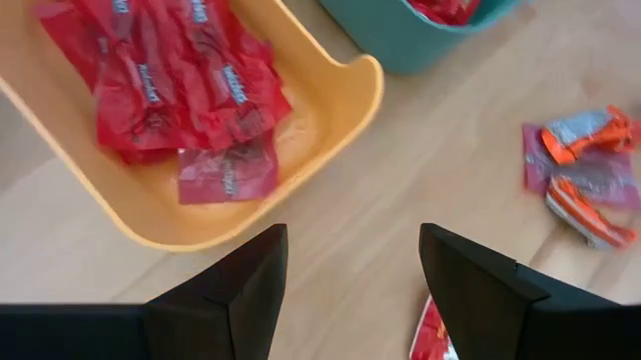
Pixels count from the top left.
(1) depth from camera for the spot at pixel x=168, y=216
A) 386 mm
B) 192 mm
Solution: B
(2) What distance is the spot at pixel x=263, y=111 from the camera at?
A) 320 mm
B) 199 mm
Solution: B
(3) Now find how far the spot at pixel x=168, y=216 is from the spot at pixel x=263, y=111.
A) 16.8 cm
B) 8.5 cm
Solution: B
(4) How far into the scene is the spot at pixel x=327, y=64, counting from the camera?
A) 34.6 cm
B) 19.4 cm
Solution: B
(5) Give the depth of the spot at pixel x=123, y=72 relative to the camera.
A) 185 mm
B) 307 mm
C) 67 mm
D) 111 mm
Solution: A
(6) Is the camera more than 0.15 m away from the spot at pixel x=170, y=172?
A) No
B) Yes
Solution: B
